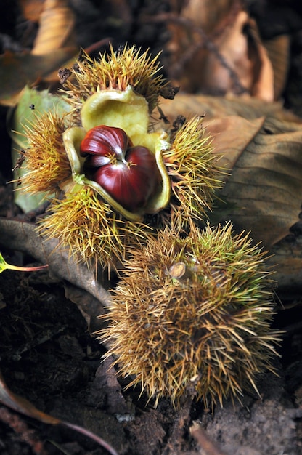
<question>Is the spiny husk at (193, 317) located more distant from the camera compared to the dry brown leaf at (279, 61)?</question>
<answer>Nope.</answer>
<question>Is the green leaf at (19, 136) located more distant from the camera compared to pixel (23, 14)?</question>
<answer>Nope.</answer>
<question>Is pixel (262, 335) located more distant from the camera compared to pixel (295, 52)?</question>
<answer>Nope.</answer>
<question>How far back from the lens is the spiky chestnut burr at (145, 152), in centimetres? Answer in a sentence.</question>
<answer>The depth of the spiky chestnut burr at (145, 152) is 30.3 centimetres.</answer>
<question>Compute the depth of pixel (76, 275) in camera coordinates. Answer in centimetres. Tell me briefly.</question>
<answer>Measured from the camera, pixel (76, 275) is 31.3 centimetres away.</answer>
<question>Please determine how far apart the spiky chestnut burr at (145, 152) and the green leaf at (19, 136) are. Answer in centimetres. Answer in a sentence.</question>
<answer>The straight-line distance between the spiky chestnut burr at (145, 152) and the green leaf at (19, 136) is 7.4 centimetres.</answer>
